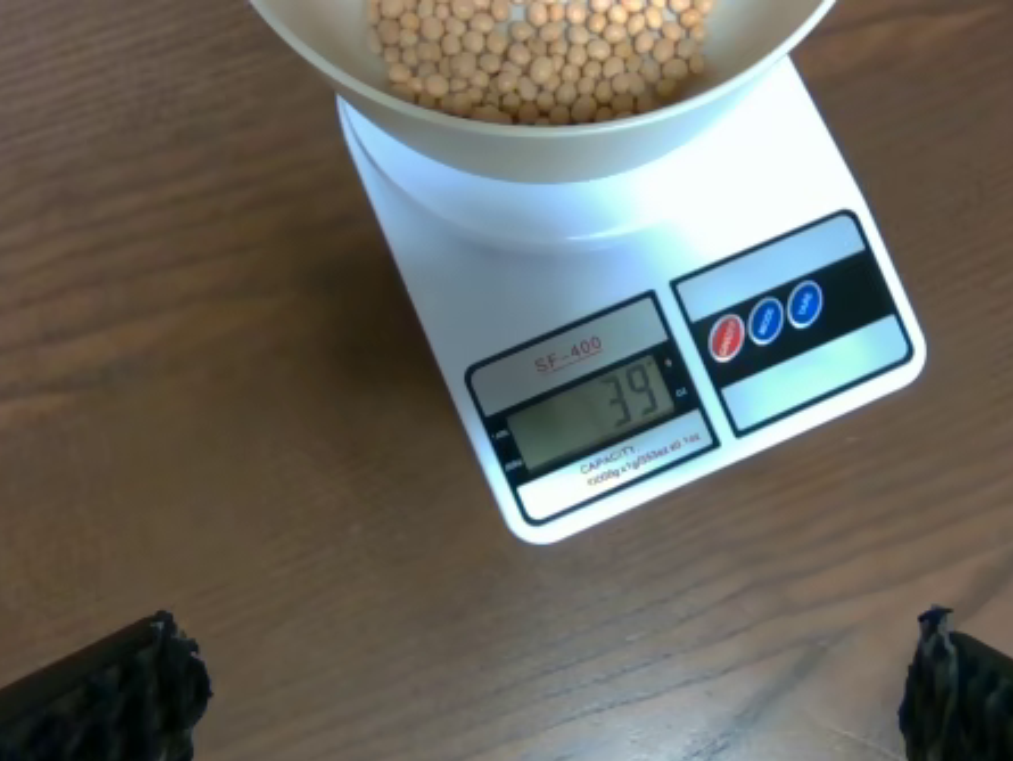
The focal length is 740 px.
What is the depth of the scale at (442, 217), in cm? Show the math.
Physical size ≈ 15.1 cm
Edges: (426, 331), (843, 159)
Size in the image = √((843 − 426)² + (331 − 159)²) = 451 px
Distance = focal length × physical size ÷ size in the image = 740 × 15.1 ÷ 451 = 24.8 cm
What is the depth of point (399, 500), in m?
0.253
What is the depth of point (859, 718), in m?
0.245
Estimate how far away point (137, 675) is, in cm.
8.3
